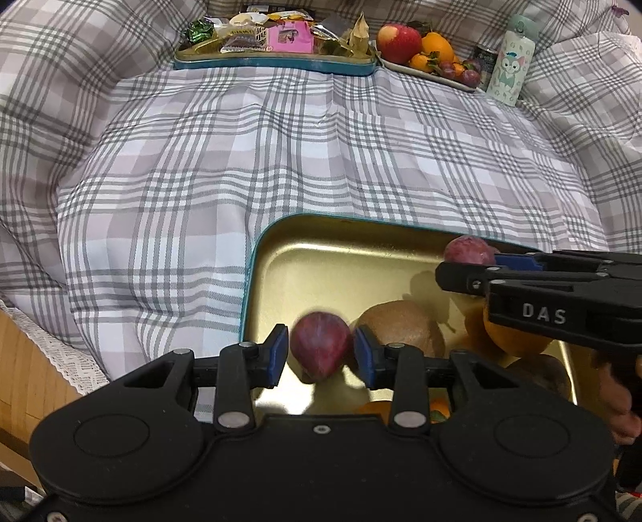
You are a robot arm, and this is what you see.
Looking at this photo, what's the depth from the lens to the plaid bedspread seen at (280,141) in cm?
26.4

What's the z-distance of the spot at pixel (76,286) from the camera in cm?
19.9

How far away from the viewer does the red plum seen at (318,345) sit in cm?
13.8

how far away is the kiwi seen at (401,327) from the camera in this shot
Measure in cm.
16.4

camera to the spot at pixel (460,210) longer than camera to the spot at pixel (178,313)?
yes

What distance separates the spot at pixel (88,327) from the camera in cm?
20.1

